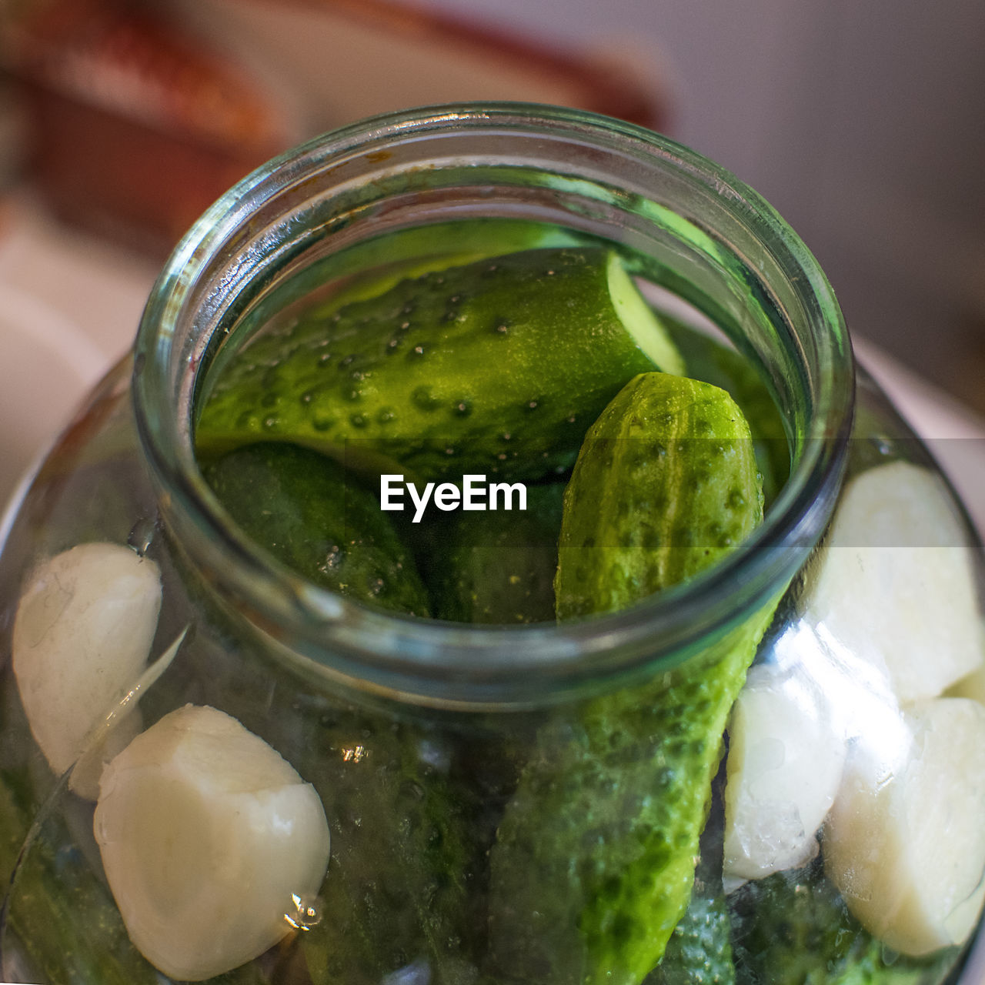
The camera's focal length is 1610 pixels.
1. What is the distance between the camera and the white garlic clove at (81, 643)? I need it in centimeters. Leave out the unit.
20.5
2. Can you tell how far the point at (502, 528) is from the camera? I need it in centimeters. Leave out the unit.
20.7
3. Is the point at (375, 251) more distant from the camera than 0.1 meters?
yes
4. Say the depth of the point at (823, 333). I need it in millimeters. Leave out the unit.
194
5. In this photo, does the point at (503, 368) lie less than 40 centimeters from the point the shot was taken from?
yes
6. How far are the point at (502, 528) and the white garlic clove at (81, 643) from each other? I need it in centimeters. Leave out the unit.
5.5
